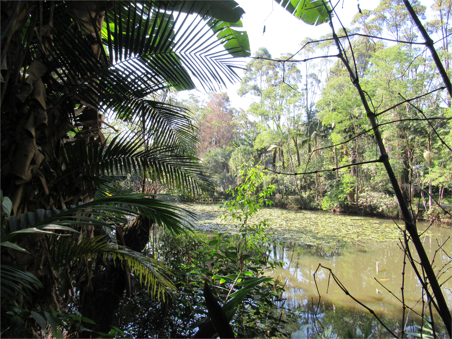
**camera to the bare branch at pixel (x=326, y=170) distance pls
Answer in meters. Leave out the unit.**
1.50

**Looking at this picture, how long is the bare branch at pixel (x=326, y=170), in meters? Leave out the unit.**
0.52

